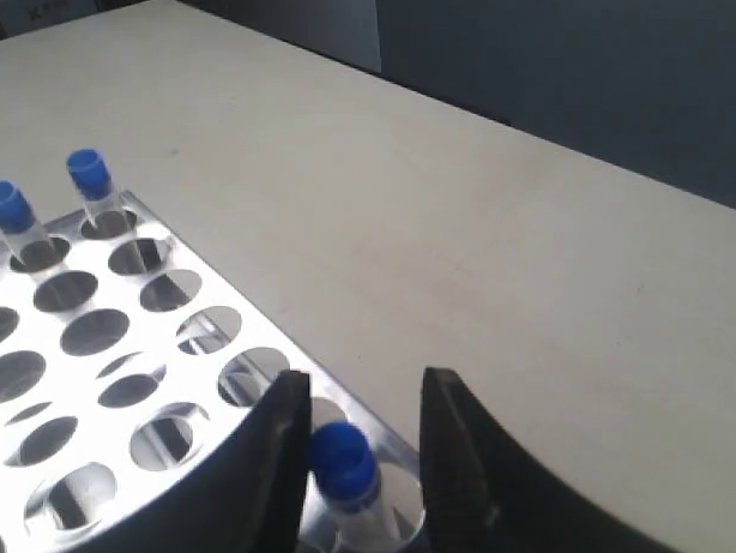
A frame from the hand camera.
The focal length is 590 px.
Estimate the camera's range to the spot at pixel (296, 414).
approx. 9.8 centimeters
How far away does the spot at pixel (498, 290) sit from the point where this was shot?
approx. 30.9 centimeters
Q: distance between the spot at pixel (498, 290) and the spot at pixel (621, 402)?
approx. 8.2 centimeters
So how far is the spot at pixel (578, 463) from the spot at pixel (556, 350)?
approx. 5.7 centimeters
The spot at pixel (578, 463) and the spot at pixel (528, 43): which one is nearer to the camera?
the spot at pixel (578, 463)
the camera and the spot at pixel (556, 350) more than 10 centimeters apart? Return a boolean.
true
Check: the spot at pixel (621, 402) nearer than 20 centimeters to camera? Return a boolean.
false
Range to the spot at pixel (549, 125)?
approx. 79.7 centimeters
